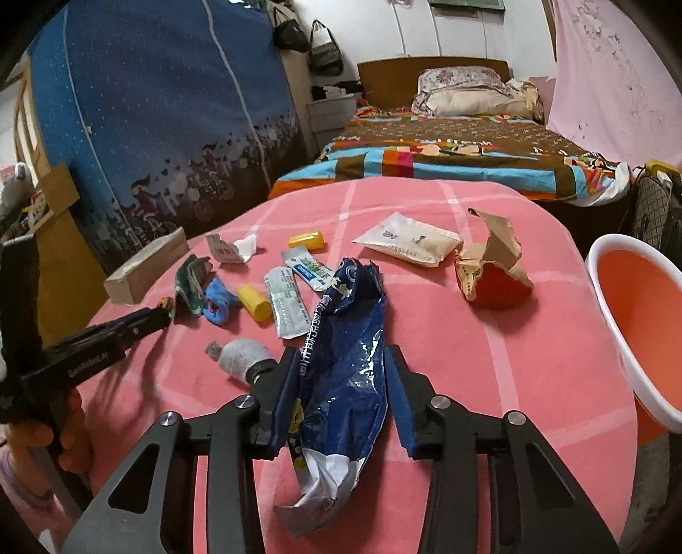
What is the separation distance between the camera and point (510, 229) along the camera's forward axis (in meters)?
0.122

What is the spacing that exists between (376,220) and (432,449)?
0.637 feet

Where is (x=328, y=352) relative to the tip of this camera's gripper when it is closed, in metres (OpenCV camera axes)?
(-0.005, -0.005, -0.011)

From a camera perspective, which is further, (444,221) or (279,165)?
(279,165)

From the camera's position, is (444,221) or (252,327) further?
(444,221)

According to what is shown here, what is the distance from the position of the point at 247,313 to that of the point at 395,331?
10.2 cm

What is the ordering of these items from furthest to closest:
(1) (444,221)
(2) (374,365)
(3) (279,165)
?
(3) (279,165) > (1) (444,221) > (2) (374,365)

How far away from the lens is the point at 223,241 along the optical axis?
0.683 ft

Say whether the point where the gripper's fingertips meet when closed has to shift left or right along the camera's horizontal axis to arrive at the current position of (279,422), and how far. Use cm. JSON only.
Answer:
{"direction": "left", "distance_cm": 1.9}

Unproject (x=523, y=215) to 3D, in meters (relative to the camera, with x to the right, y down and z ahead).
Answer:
(0.160, -0.059, 0.179)

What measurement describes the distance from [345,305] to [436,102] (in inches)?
78.34

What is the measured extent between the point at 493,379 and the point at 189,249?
384 millimetres

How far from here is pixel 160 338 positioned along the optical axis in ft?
0.580

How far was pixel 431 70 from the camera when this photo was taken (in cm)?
151.8

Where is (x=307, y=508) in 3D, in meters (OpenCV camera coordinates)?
(-0.011, 0.078, 0.066)

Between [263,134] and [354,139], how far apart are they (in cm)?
52.1

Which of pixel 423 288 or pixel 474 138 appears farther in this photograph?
pixel 474 138

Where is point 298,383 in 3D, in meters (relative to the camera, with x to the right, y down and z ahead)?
(-0.016, 0.040, 0.101)

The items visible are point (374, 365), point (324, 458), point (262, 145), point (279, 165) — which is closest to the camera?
point (324, 458)

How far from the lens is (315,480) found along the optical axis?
73mm

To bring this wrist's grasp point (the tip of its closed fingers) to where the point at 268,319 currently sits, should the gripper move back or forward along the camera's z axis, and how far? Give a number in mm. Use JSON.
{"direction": "forward", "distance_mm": 39}

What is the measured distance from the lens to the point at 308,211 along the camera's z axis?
0.283 meters

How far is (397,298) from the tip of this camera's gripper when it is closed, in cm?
5.0

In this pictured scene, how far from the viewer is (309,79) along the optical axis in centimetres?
182.7

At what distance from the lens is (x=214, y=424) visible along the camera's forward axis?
63 millimetres

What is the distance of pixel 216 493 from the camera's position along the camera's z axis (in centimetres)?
4.0

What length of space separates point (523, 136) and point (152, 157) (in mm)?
1562
